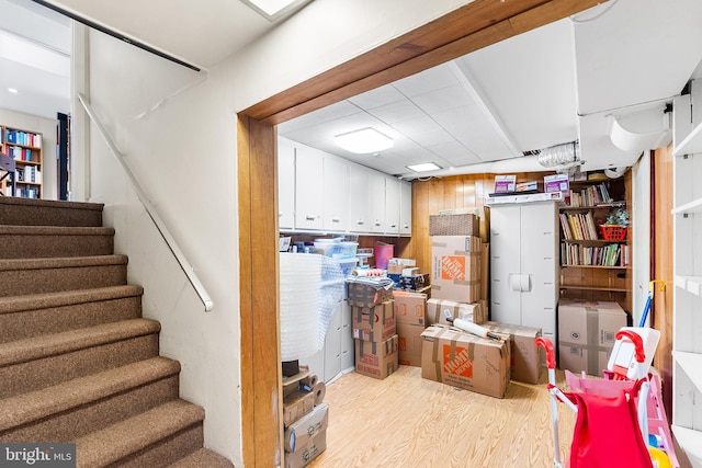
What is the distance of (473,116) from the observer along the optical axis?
267 cm

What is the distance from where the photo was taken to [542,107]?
2.54 meters

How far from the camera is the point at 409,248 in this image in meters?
5.13

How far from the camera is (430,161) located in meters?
4.02

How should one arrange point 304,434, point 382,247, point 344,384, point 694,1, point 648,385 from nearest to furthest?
point 694,1 < point 648,385 < point 304,434 < point 344,384 < point 382,247

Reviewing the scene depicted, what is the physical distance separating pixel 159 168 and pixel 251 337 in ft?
3.62

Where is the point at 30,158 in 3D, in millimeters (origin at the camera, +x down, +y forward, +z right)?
(-1088, 4855, -4612)

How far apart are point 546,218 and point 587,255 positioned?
0.66m

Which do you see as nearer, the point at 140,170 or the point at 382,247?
the point at 140,170

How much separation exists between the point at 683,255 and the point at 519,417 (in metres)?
1.72

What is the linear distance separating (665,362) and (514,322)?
202 cm

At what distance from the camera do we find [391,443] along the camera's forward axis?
227 cm

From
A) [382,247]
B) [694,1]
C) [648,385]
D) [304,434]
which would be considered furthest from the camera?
[382,247]

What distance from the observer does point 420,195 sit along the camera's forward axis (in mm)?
5078

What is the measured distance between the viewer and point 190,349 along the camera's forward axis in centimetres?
170

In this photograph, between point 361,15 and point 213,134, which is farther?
point 213,134

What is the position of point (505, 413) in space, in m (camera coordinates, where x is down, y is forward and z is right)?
(1.42, 2.66, 1.21)

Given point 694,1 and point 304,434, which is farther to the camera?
point 304,434

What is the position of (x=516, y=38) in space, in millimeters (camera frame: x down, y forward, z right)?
(-975, 1687, 824)

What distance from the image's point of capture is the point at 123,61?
213cm

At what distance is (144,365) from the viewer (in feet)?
5.53

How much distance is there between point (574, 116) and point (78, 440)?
144 inches

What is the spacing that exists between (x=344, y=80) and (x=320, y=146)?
2.20 metres
